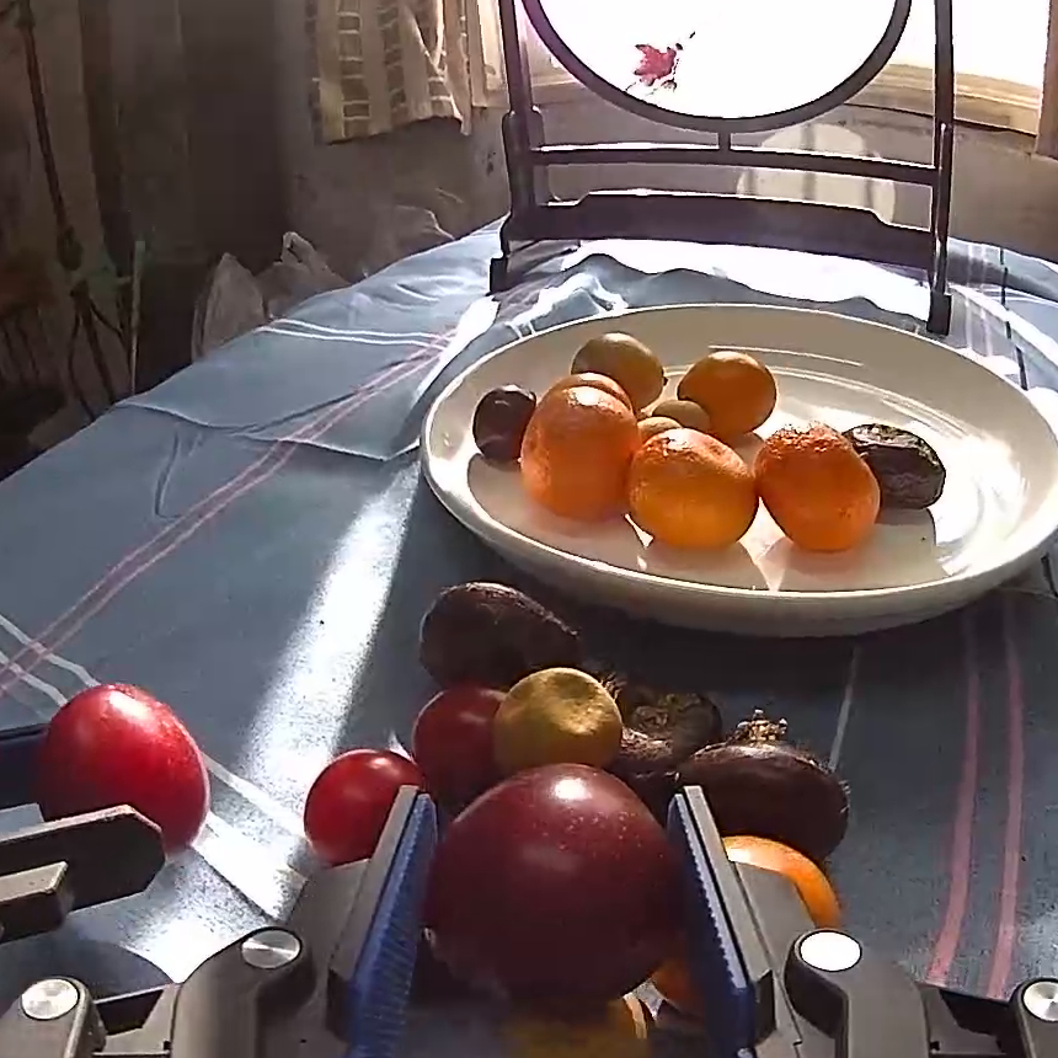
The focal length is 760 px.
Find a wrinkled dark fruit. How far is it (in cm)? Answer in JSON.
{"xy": [497, 636], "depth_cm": 18.6}
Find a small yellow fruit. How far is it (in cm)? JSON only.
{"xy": [559, 714], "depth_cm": 15.3}
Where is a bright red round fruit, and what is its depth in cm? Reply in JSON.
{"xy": [115, 747], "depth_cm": 12.8}
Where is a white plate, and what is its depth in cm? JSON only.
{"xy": [839, 369], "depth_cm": 34.5}
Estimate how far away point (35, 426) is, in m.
2.195
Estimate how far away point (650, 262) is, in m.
0.577
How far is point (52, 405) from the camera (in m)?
2.176
